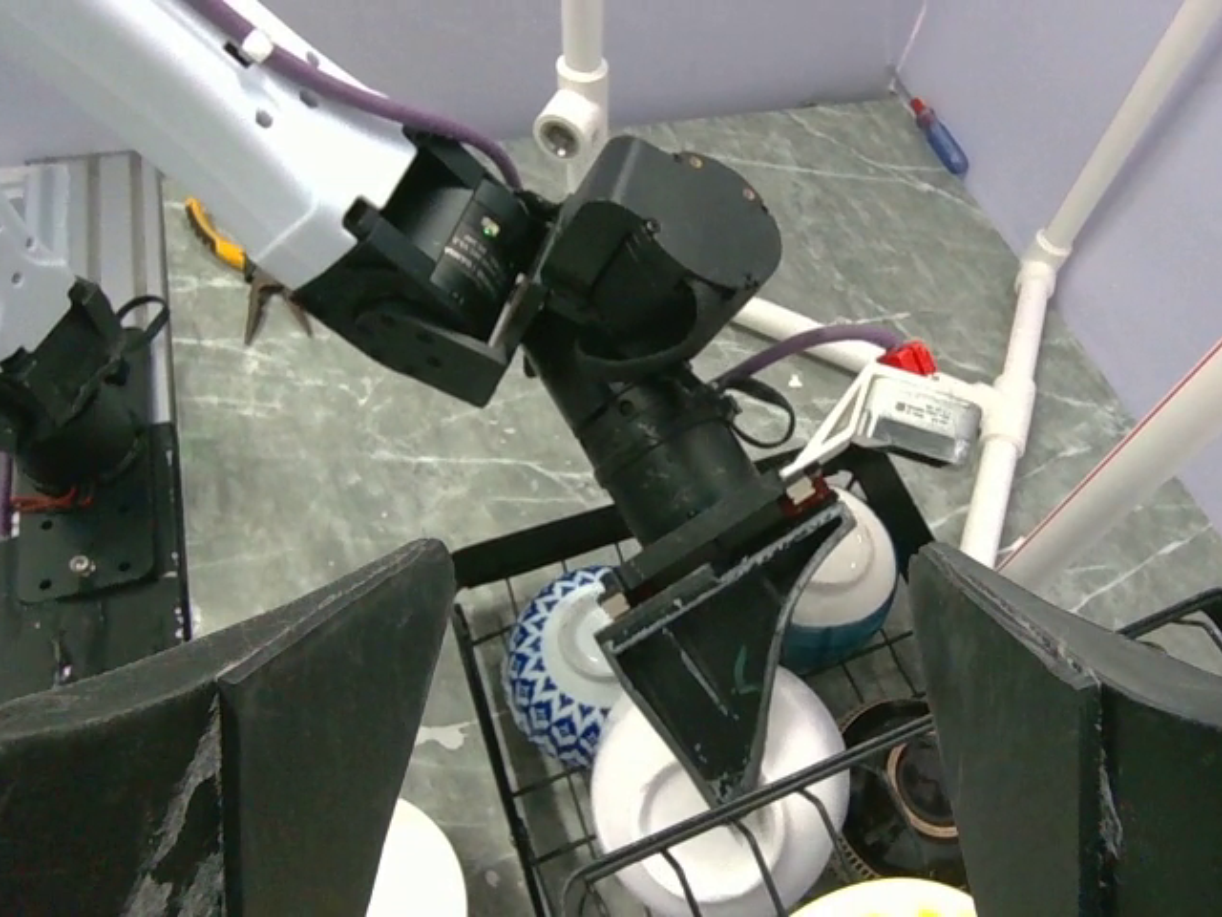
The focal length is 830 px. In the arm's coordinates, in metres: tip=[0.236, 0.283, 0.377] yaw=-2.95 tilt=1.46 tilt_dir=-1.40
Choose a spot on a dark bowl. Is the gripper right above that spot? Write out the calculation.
Dark bowl: pixel (896, 841)
Where the gripper would land: (621, 798)
Error right in the image ≈ 0.143 m
Error up in the image ≈ 0.002 m
Image right, in the arm's axes = (cos(yaw), sin(yaw)) = (cos(-2.95), sin(-2.95)) = (-0.982, -0.190)
Image up, in the arm's axes = (-sin(yaw), cos(yaw)) = (0.190, -0.982)
Move = error right × image right + error up × image up = 0.143 × (-0.982, -0.190) + 0.002 × (0.190, -0.982) = (-0.140, -0.029) m
New position = tip + move = (0.236, 0.283) + (-0.140, -0.029) = (0.096, 0.254) m
Length of the move = √((-0.140)² + (-0.029)²) = 0.143 m
Lined up (within 0.02 m)? 0.143 ≥ 0.02, so no
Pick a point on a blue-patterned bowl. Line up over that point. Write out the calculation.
Blue-patterned bowl: pixel (564, 692)
Where the gripper would land: (621, 798)
Error right in the image ≈ -0.029 m
Error up in the image ≈ 0.069 m
Image right, in the arm's axes = (cos(yaw), sin(yaw)) = (cos(-2.95), sin(-2.95)) = (-0.982, -0.190)
Image up, in the arm's axes = (-sin(yaw), cos(yaw)) = (0.190, -0.982)
Move = error right × image right + error up × image up = -0.029 × (-0.982, -0.190) + 0.069 × (0.190, -0.982) = (0.042, -0.062) m
New position = tip + move = (0.236, 0.283) + (0.042, -0.062) = (0.278, 0.221) m
Length of the move = √(0.042² + (-0.062)²) = 0.075 m
Lined up to begin with (within 0.02 m)? 0.075 ≥ 0.02, so no
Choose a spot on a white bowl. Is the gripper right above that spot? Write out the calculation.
White bowl: pixel (841, 612)
Where the gripper would land: (621, 798)
Error right in the image ≈ 0.121 m
Error up in the image ≈ 0.119 m
Image right, in the arm's axes = (cos(yaw), sin(yaw)) = (cos(-2.95), sin(-2.95)) = (-0.982, -0.190)
Image up, in the arm's axes = (-sin(yaw), cos(yaw)) = (0.190, -0.982)
Move = error right × image right + error up × image up = 0.121 × (-0.982, -0.190) + 0.119 × (0.190, -0.982) = (-0.096, -0.140) m
New position = tip + move = (0.236, 0.283) + (-0.096, -0.140) = (0.140, 0.143) m
Length of the move = √((-0.096)² + (-0.140)²) = 0.170 m
Lined up (within 0.02 m)? 0.170 ≥ 0.02, so no
